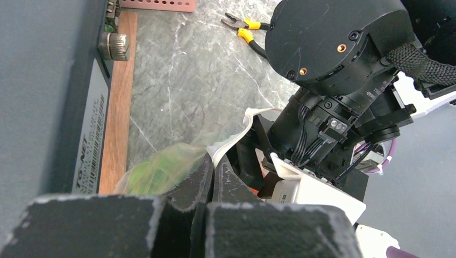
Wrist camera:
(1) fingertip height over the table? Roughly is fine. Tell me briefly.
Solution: I'd estimate 22 cm.
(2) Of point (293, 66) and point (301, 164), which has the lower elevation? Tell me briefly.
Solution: It's point (301, 164).
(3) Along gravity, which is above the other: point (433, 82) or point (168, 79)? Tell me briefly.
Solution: It's point (433, 82).
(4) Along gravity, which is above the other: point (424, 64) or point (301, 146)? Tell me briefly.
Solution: Point (424, 64) is higher.
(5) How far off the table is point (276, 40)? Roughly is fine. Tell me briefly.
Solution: Its height is 27 cm.
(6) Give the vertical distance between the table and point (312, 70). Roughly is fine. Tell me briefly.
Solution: Its height is 28 cm.
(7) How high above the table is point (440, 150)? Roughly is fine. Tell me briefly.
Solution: Its height is 0 cm.
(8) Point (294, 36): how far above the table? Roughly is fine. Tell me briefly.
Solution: Its height is 28 cm.
